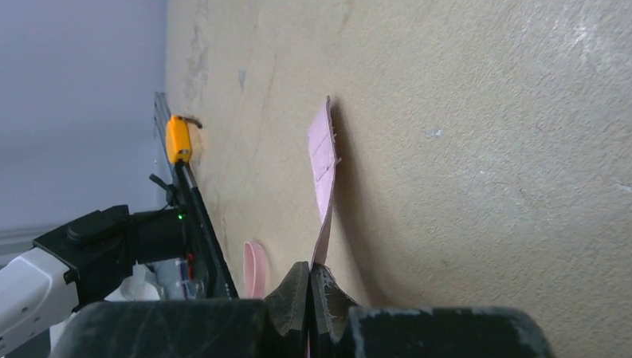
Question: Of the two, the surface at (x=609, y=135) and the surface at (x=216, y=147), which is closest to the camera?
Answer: surface at (x=609, y=135)

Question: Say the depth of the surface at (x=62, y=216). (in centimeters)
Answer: 66.5

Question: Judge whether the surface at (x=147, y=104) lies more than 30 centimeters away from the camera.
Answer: yes

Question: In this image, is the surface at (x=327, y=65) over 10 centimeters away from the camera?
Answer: yes

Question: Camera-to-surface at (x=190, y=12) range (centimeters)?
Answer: 39.3

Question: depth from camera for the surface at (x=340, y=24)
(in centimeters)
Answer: 15.8

